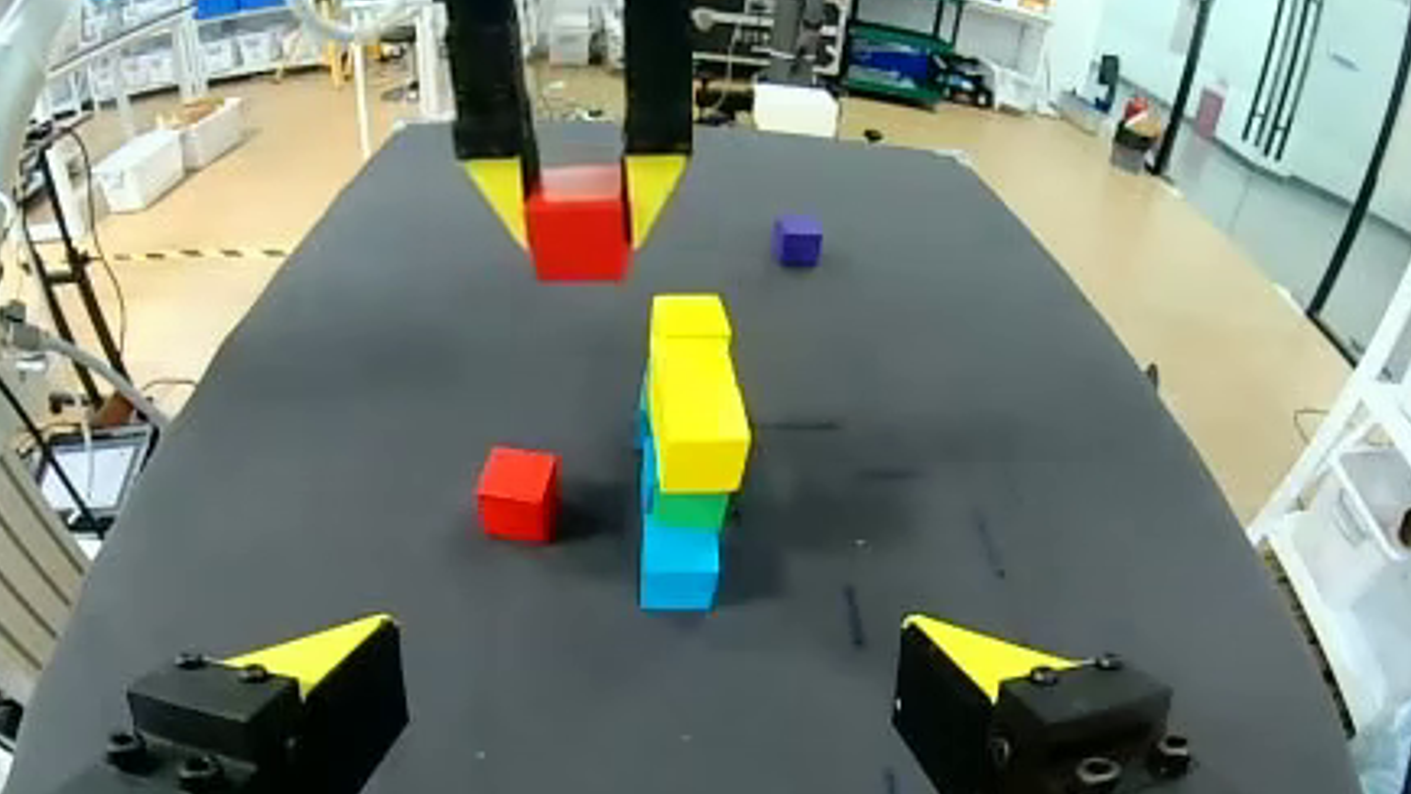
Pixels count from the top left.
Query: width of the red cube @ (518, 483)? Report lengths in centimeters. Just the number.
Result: 3.6
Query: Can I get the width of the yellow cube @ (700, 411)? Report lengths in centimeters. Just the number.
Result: 3.4
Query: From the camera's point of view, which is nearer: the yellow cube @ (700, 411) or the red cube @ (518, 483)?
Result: yellow cube
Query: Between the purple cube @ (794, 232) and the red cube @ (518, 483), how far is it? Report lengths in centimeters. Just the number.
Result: 30.7
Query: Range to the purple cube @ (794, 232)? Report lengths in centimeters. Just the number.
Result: 50.5
